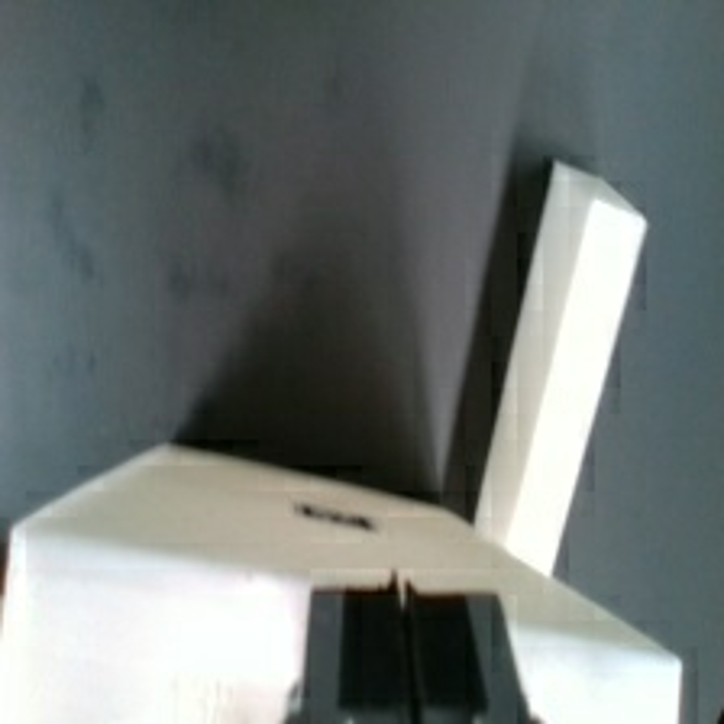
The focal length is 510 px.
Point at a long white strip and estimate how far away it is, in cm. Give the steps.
Location: (589, 244)
Endpoints: (513, 359), (604, 380)
Size in pixels = √((604 − 513)² + (380 − 359)²) = 93 px
Physical size ≈ 3.5 cm
Depth = focal length × physical size / size in pixels = 510 × 3.5 / 93 = 19.2 cm
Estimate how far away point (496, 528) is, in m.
0.21
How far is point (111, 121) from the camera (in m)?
0.18
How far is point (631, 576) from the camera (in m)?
0.25
